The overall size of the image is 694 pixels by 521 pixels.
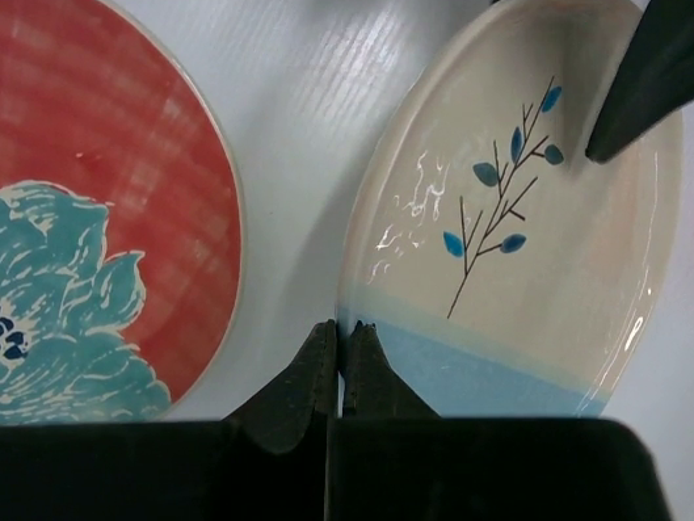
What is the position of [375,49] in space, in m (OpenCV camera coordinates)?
(0.013, -0.096, 0.235)

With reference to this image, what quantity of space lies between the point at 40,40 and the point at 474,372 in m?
0.216

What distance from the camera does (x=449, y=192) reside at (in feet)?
0.524

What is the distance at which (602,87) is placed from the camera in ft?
0.593

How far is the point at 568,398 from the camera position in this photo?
238 millimetres

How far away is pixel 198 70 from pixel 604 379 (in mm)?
242

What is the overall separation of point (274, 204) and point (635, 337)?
0.191 metres

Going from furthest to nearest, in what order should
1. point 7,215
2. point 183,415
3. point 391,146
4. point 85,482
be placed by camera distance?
1. point 183,415
2. point 7,215
3. point 391,146
4. point 85,482

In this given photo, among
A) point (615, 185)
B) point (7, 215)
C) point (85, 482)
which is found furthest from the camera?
point (7, 215)

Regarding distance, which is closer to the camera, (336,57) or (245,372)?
(336,57)

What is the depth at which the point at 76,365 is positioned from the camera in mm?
243

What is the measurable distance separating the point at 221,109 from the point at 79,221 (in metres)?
0.080

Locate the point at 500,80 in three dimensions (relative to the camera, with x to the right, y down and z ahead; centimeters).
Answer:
(4.7, -5.5, 15.7)

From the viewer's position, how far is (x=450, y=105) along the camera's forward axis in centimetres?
15.0

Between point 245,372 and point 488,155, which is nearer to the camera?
point 488,155

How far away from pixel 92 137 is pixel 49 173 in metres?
0.026

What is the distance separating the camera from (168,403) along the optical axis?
0.237 meters

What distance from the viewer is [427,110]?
0.146m

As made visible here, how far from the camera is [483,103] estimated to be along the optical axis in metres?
0.156

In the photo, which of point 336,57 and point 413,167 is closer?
point 413,167

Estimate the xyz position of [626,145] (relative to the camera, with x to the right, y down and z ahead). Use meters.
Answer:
(0.095, -0.039, 0.171)

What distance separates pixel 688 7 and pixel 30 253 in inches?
10.21

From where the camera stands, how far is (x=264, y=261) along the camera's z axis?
251 millimetres
